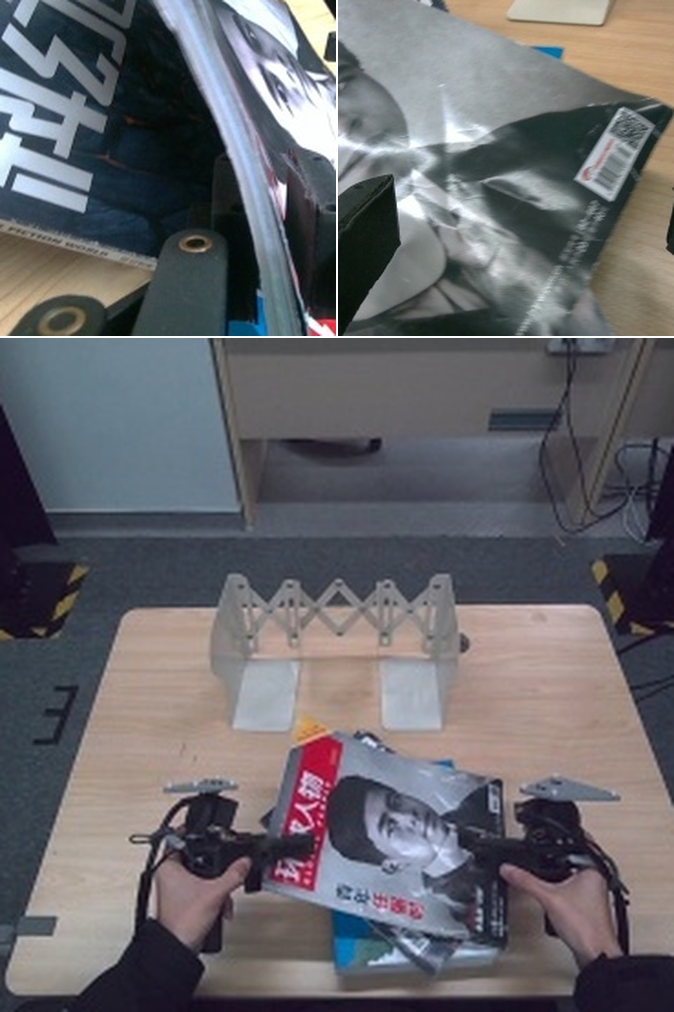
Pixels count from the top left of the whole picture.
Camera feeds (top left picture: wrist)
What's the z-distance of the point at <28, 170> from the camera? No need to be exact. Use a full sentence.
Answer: The point at <28, 170> lies at roughly 13 centimetres from the camera.
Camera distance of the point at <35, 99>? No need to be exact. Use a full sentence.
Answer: The camera sees the point at <35, 99> at a depth of 14 centimetres.
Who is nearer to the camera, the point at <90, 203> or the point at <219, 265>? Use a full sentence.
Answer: When the point at <90, 203> and the point at <219, 265> are compared by distance to the camera, the closer is the point at <219, 265>.
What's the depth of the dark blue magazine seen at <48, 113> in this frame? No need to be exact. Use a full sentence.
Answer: From the lens, the dark blue magazine seen at <48, 113> is about 14 centimetres away.
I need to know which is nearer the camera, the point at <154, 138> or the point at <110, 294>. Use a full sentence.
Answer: Of the point at <110, 294> and the point at <154, 138>, the one nearer the lens is the point at <154, 138>.
